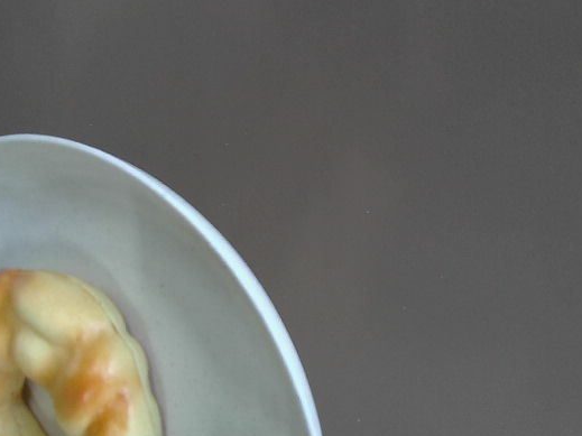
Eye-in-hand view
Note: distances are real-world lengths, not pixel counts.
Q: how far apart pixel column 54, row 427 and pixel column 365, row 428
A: 21.8 cm
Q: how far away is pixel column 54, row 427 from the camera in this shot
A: 18.3 cm
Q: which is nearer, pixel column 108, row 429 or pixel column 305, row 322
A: Pixel column 108, row 429
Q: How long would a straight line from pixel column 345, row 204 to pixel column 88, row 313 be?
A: 19.6 cm
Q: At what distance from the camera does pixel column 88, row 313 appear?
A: 16.8 cm
